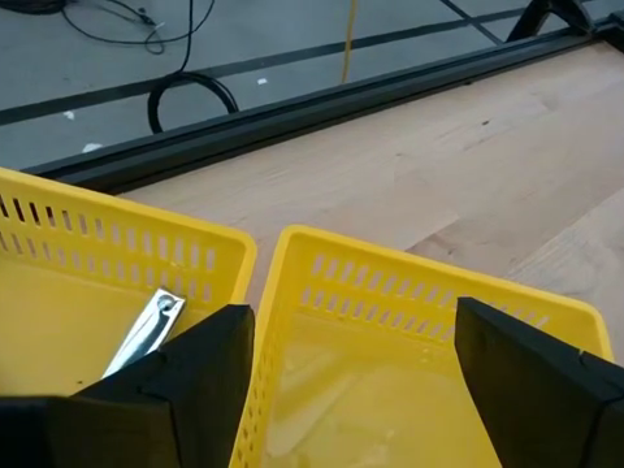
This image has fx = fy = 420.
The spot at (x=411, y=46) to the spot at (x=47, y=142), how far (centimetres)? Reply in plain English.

My estimate is 170.7 cm.

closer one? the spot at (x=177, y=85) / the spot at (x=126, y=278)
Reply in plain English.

It's the spot at (x=126, y=278).

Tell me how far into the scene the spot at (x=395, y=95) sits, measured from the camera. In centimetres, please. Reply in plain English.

Approximately 34.1 cm.

